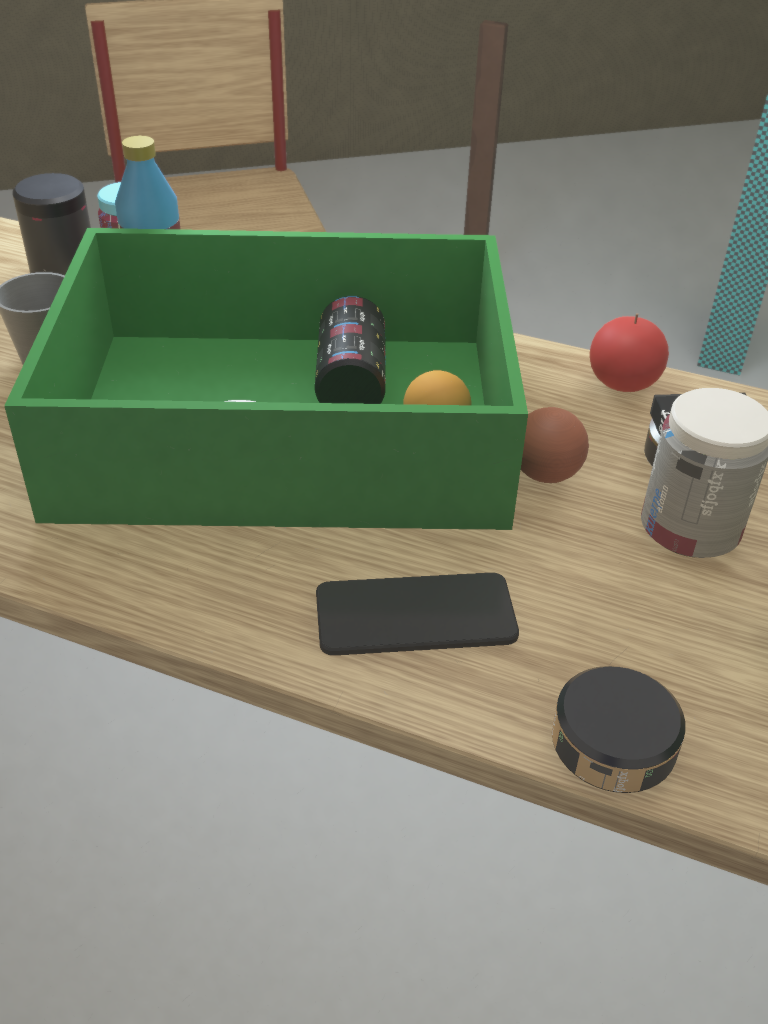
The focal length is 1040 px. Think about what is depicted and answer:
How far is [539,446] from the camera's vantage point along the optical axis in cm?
88.2

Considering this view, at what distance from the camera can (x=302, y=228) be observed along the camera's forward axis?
2282 mm

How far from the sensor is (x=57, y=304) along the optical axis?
0.906 metres

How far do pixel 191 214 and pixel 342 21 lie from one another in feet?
4.846

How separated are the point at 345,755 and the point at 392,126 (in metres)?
2.614

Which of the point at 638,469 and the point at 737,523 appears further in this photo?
the point at 638,469

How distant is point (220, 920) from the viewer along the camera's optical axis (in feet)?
5.128

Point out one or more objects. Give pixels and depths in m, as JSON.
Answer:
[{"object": "can", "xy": [351, 353], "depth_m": 0.951}, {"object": "jar", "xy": [706, 472], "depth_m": 0.793}]

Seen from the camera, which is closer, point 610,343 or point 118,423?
point 118,423

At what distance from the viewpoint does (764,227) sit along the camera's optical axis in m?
2.453

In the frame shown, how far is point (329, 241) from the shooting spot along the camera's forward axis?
1.017 metres

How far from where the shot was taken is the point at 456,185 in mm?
3565

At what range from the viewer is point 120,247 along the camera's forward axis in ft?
3.346

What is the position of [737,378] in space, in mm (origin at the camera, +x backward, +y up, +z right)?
(-2702, 347, 919)

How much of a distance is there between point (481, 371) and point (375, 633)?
1.198 ft

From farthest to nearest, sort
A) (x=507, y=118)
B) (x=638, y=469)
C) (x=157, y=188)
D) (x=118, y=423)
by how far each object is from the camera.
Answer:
(x=507, y=118), (x=157, y=188), (x=638, y=469), (x=118, y=423)

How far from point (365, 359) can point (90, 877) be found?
1062 millimetres

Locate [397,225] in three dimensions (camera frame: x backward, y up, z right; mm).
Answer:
(-3326, 917, 43)
